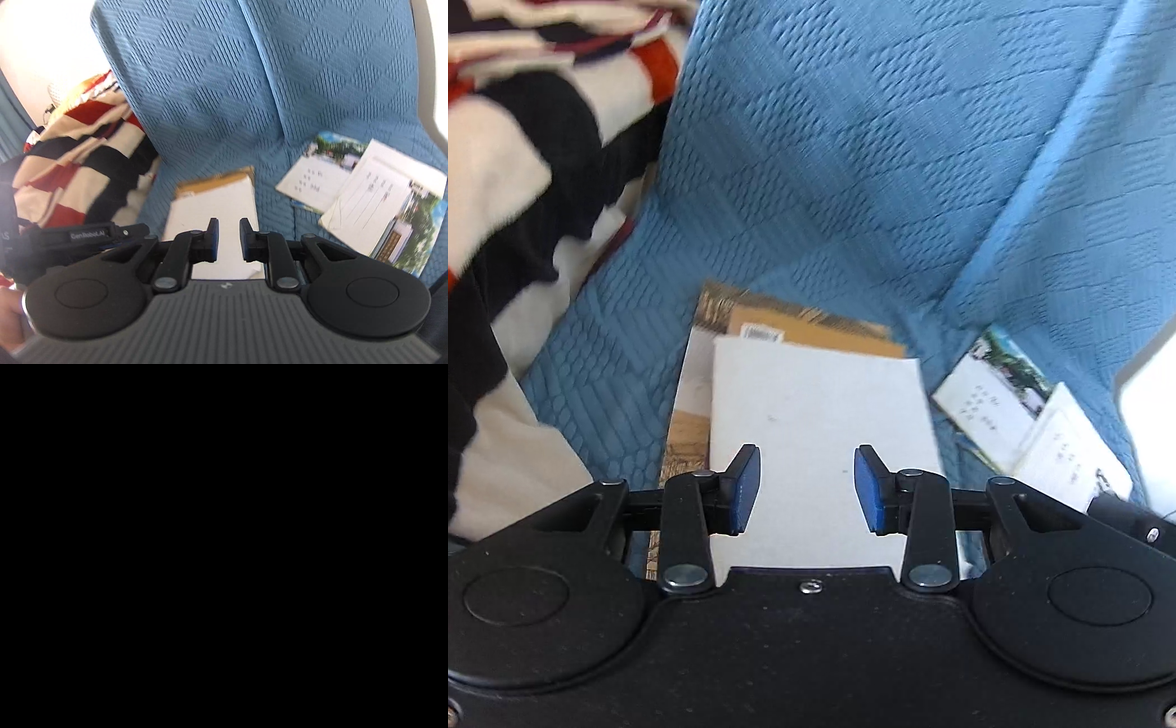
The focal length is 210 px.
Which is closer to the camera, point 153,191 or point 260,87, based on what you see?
point 260,87

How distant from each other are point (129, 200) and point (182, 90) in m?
0.30

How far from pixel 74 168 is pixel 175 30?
0.41 m

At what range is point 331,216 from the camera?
29.2 cm

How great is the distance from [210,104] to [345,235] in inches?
15.09

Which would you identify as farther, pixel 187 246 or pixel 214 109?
pixel 214 109

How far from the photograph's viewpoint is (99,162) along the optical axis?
444 millimetres

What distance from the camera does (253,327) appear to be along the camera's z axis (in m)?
0.04

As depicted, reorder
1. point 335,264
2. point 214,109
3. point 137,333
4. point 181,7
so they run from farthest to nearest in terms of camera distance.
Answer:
point 214,109
point 181,7
point 335,264
point 137,333

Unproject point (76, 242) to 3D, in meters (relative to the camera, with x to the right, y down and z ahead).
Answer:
(-0.134, 0.060, 0.142)

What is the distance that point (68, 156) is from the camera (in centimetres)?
44.9

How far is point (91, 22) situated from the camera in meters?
0.33

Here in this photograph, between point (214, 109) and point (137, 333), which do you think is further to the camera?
point (214, 109)

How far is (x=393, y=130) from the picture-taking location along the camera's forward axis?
351 mm

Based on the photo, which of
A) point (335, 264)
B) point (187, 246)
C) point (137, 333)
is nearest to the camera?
point (137, 333)

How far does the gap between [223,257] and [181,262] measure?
228 mm

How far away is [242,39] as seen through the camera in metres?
0.34

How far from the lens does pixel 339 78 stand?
0.34 metres

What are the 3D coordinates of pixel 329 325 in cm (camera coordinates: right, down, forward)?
(2.5, 3.7, 3.7)

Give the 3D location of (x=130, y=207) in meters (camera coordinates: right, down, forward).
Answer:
(-0.239, 0.083, 0.473)

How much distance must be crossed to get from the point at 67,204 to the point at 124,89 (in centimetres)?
31.4

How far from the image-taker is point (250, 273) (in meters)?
0.25

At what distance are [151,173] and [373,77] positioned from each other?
1.965ft
